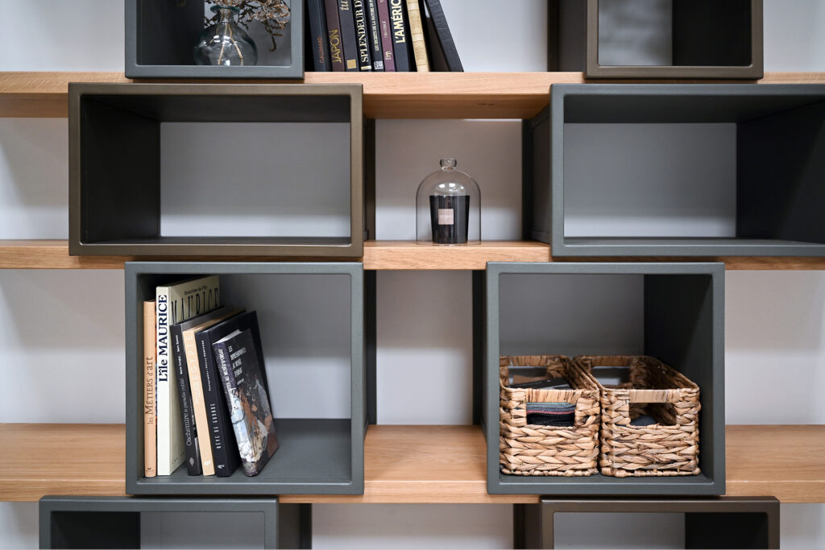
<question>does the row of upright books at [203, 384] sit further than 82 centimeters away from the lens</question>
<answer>Yes</answer>
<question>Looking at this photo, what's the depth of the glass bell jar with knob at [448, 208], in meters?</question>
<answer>Roughly 1.410 meters.</answer>
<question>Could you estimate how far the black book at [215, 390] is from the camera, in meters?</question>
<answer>I'd estimate 1.324 meters.</answer>
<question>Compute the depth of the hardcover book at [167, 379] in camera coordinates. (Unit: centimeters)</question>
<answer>The camera is 133.1 centimeters from the hardcover book at [167, 379].</answer>
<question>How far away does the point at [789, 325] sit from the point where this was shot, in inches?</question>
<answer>Its depth is about 64.2 inches.</answer>
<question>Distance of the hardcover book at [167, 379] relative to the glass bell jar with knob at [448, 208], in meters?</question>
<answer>My estimate is 0.543 meters.</answer>
